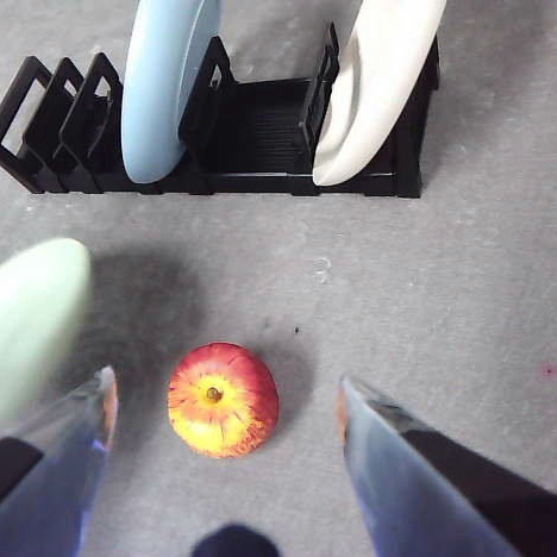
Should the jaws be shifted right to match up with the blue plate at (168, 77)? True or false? false
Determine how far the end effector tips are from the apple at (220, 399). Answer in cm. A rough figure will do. roughly 20 centimetres
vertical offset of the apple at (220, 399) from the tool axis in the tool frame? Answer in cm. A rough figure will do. down 11 centimetres
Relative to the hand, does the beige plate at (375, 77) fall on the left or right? right
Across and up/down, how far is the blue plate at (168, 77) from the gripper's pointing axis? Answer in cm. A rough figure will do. left 4 centimetres / up 7 centimetres
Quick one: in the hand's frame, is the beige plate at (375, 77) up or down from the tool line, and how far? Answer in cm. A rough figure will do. up 7 centimetres
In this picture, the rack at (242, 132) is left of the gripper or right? right
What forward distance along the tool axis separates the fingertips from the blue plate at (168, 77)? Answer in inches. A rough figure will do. roughly 10 inches
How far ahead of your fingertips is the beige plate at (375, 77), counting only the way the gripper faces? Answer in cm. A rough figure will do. roughly 19 centimetres
